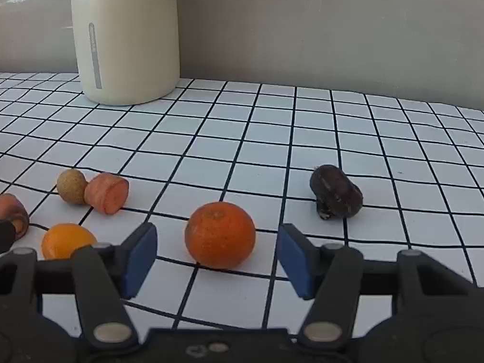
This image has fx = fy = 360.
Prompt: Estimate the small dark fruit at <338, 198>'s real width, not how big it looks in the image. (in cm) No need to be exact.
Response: ~3 centimetres

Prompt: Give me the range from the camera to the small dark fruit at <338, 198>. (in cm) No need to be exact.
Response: ~23 centimetres

